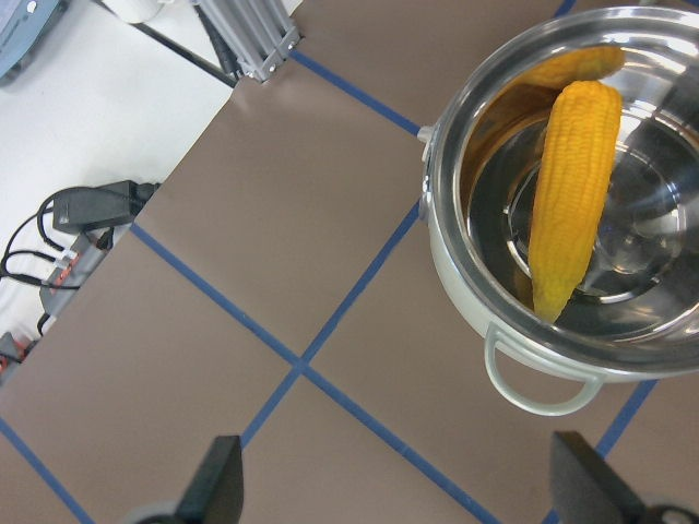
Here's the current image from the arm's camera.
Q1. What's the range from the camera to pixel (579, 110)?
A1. 0.362m.

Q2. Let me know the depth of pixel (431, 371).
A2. 0.436m.

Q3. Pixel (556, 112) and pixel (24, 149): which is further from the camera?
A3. Pixel (24, 149).

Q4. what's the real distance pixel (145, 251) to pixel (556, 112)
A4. 0.402m.

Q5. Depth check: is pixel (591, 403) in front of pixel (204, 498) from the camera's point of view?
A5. Nope.

